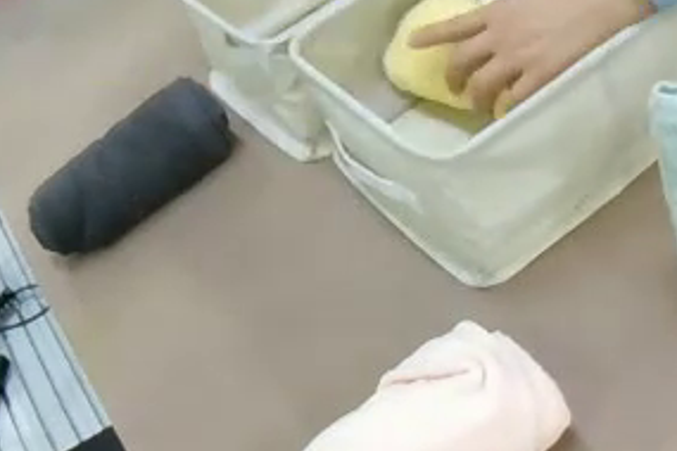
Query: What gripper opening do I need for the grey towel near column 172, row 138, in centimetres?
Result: 8.4 cm.
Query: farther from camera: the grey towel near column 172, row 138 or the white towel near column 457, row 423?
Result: The grey towel.
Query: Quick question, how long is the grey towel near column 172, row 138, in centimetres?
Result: 21.2 cm.
